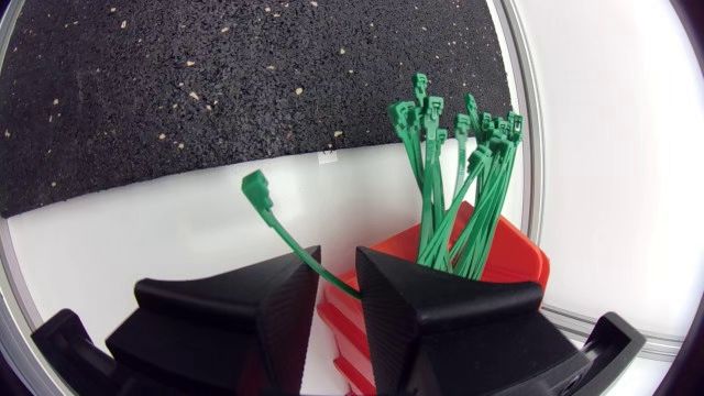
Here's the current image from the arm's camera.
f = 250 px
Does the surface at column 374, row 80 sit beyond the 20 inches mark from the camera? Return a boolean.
False

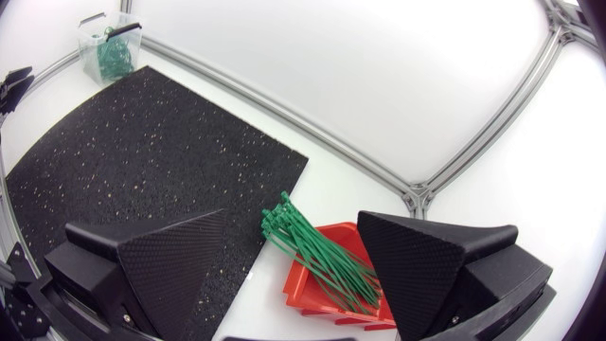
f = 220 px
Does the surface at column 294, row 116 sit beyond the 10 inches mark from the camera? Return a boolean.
True

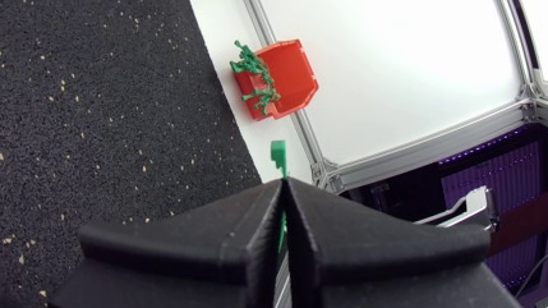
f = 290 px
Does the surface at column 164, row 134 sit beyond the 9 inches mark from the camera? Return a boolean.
True

